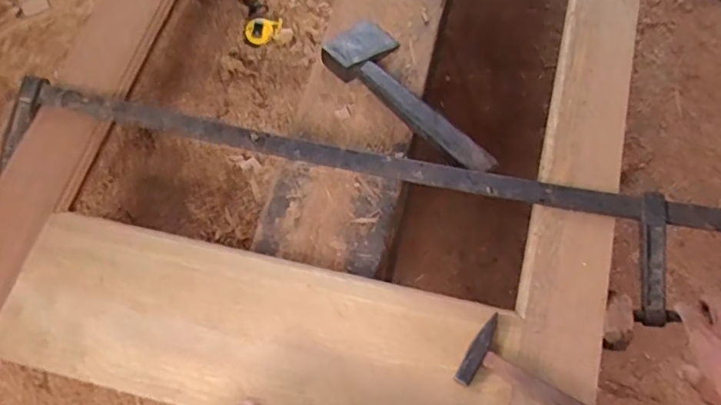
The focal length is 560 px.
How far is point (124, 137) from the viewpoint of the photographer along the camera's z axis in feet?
3.454

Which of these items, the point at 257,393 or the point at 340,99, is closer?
the point at 257,393

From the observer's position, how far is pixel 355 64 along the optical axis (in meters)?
0.841

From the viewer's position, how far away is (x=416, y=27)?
897 millimetres

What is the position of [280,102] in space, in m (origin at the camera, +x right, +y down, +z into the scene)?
(-0.145, -0.182, 1.058)

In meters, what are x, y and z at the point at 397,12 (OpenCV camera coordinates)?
(0.061, -0.303, 0.914)

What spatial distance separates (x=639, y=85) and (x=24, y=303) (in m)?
1.481

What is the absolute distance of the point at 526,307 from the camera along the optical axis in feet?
2.161

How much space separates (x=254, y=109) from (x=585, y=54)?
0.568 meters

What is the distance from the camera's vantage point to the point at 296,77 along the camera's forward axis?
3.569 ft

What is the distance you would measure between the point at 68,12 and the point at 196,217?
0.466 m

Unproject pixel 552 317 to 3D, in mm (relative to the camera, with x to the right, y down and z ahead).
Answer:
(228, 137, 646)

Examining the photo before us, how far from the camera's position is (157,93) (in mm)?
1070

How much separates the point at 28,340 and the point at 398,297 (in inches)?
17.66

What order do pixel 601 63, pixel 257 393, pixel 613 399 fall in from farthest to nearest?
pixel 613 399 → pixel 601 63 → pixel 257 393

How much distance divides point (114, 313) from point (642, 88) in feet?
4.629

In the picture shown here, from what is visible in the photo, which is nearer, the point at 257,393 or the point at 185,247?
the point at 257,393

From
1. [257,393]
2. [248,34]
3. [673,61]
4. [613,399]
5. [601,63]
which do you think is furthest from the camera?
[673,61]

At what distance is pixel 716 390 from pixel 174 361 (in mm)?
591

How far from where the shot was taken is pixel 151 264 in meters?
0.727

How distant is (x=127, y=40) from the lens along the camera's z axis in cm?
87.3

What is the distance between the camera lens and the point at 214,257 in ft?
2.380

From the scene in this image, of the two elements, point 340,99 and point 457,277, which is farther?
point 457,277
